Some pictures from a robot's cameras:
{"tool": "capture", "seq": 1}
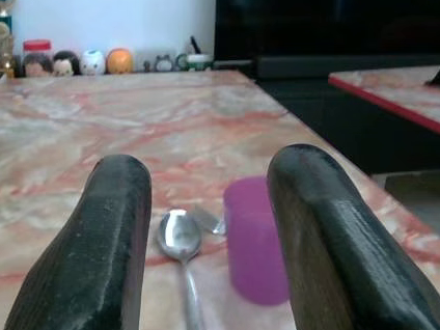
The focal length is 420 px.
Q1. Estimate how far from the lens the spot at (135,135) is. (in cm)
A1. roughly 65.1 centimetres

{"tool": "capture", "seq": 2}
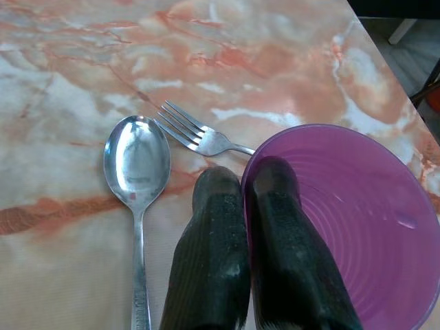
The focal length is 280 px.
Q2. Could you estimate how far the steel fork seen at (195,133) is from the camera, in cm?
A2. roughly 20.4 centimetres

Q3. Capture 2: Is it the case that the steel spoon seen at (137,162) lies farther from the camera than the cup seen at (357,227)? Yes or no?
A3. yes

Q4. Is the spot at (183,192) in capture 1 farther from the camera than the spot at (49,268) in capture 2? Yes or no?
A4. yes

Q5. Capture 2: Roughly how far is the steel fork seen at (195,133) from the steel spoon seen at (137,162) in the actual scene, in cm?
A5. roughly 5.2 centimetres

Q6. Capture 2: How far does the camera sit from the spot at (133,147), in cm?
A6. roughly 17.1 centimetres

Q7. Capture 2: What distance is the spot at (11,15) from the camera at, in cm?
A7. roughly 23.8 centimetres

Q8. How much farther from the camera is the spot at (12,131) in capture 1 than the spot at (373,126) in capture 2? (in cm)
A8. 41.2 centimetres

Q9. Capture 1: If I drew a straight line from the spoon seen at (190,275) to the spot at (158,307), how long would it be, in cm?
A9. roughly 4.4 centimetres

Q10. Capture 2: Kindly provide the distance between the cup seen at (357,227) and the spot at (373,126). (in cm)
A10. roughly 14.5 centimetres

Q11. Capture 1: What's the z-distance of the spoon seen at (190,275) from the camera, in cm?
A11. roughly 36.2 centimetres

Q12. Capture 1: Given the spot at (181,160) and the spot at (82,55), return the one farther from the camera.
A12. the spot at (82,55)

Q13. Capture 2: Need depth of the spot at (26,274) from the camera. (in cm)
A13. roughly 14.6 centimetres

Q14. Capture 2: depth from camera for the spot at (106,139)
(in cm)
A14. roughly 19.3 centimetres

